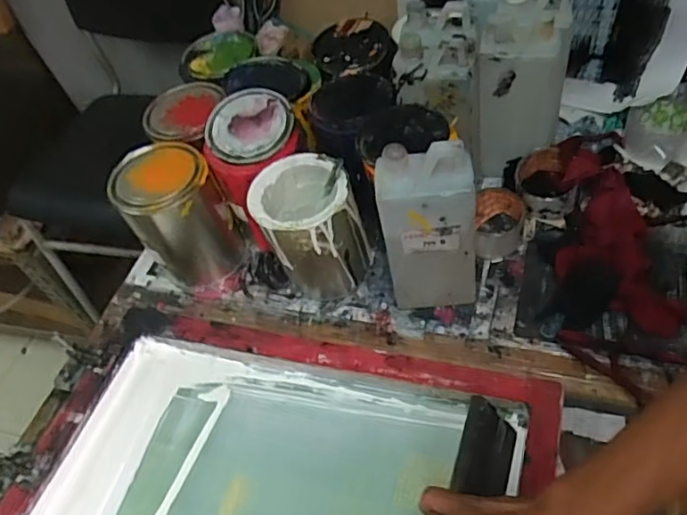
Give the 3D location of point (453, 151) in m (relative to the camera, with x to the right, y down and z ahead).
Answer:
(0.100, -0.095, 0.503)

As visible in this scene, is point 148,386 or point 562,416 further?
point 148,386

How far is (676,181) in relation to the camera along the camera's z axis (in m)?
0.69

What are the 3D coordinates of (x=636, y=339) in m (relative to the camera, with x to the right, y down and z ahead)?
(0.319, 0.090, 0.571)

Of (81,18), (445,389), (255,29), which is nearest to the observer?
(445,389)

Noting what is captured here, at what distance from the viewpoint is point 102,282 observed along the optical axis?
1.14 meters

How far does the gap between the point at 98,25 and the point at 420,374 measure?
0.92 meters

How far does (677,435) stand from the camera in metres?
0.36

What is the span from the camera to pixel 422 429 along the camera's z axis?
569mm

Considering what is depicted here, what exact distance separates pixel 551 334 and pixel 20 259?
1.09m

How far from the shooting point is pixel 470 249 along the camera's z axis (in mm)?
577

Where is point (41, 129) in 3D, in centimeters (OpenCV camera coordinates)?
(-59.6, -25.5, 124.8)

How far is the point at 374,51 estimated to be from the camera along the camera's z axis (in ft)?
2.40

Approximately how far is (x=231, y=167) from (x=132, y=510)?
1.197 feet

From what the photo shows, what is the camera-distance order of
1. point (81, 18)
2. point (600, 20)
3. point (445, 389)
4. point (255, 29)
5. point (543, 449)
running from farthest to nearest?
point (81, 18), point (255, 29), point (600, 20), point (445, 389), point (543, 449)

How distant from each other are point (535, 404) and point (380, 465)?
17.0 cm

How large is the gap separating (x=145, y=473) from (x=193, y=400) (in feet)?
0.28

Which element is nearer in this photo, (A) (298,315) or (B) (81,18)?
(A) (298,315)

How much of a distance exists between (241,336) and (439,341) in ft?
0.72

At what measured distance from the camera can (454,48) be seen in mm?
613

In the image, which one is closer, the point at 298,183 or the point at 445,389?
the point at 445,389

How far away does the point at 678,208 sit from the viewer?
675mm

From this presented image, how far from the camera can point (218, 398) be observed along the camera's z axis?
63.8 centimetres
